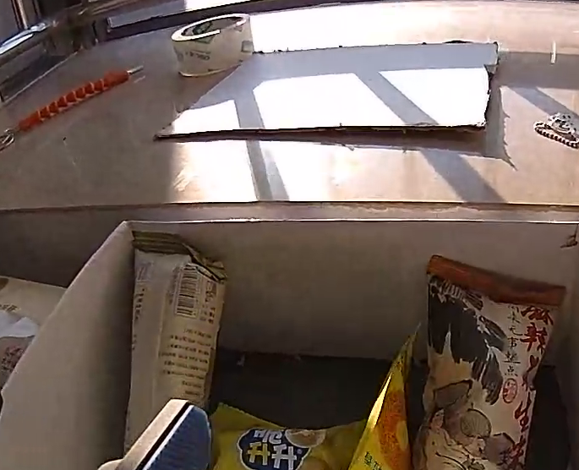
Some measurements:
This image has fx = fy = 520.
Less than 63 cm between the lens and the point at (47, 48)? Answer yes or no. no
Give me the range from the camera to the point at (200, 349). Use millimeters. Somewhere near 291 mm.
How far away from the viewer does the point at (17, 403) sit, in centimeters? 23.7 cm or so.
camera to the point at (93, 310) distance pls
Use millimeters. Looks like 302 mm.
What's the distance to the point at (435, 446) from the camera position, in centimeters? I'd say 23.2 cm.
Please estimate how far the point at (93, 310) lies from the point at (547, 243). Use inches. That's roughly 10.4 in.
